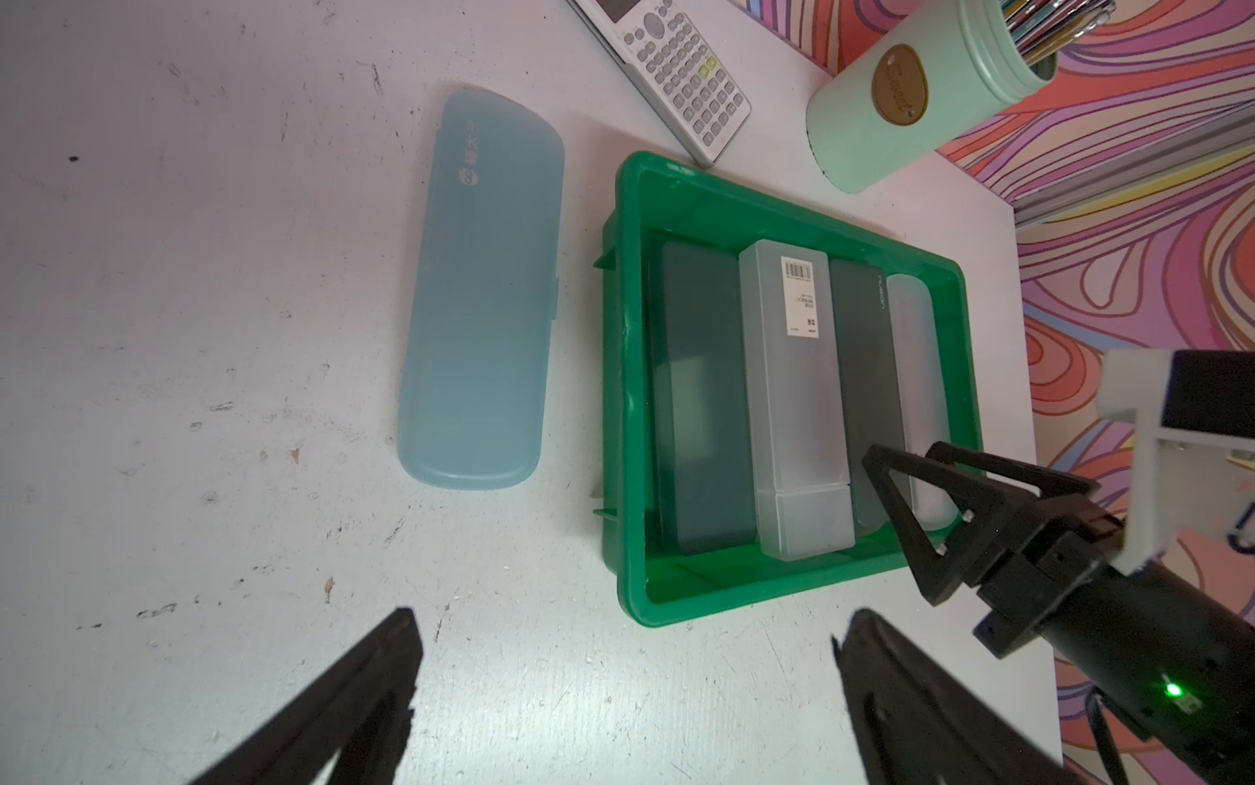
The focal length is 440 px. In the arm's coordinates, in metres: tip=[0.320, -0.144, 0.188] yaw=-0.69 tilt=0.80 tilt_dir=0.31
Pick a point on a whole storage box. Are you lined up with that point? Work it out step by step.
Whole storage box: at (625, 407)
Spot straight below the gripper: (477, 535)
Gap right in the picture ≈ 0.060 m
Gap up in the picture ≈ 0.064 m
Picture right, in the arm's axes = (cos(yaw), sin(yaw)) = (cos(-0.69), sin(-0.69)) = (0.771, -0.637)
Picture up, in the arm's axes = (-sin(yaw), cos(yaw)) = (0.637, 0.771)
Move = gap right × picture right + gap up × picture up = 0.060 × (0.771, -0.637) + 0.064 × (0.637, 0.771) = (0.087, 0.011) m
Goal = tip + move = (0.320, -0.144) + (0.087, 0.011) = (0.407, -0.133) m
Distance to move = √(0.087² + 0.011²) = 0.088 m
Lined up (within 0.02 m)? 0.088 ≥ 0.02, so no
